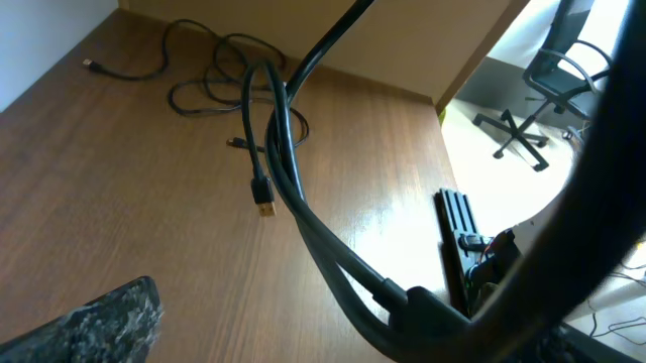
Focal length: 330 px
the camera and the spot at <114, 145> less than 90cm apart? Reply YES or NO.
YES
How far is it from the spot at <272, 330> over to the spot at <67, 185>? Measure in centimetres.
35.0cm
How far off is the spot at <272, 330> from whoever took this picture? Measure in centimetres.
41.1cm
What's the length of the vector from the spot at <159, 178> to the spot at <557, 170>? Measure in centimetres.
299.4cm
